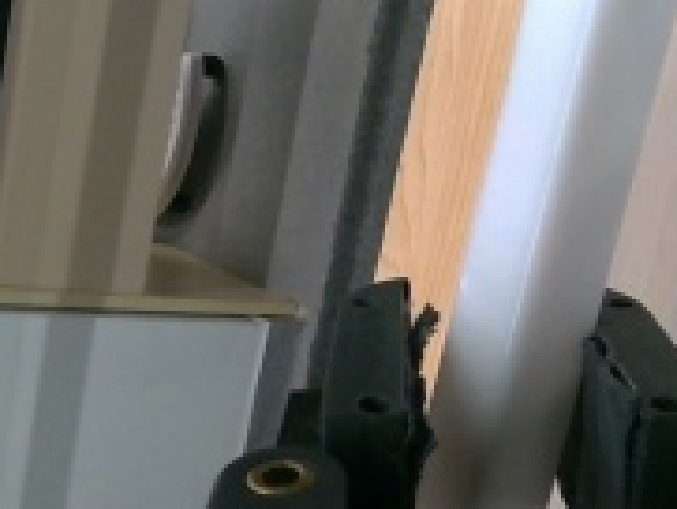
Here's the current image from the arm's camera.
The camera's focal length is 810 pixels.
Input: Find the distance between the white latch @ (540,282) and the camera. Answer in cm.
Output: Approximately 9.1 cm.
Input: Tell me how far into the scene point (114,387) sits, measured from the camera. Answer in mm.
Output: Approximately 1430 mm.
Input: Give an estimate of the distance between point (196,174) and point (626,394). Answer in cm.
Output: Approximately 199.3 cm.
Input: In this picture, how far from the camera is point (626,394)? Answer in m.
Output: Approximately 0.080 m.
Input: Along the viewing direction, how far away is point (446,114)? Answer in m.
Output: Approximately 0.469 m.
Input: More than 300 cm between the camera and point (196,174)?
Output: Nope.
